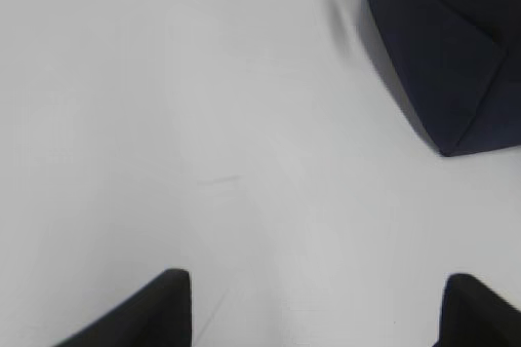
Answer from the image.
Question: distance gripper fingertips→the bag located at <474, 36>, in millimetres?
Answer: approx. 261 millimetres

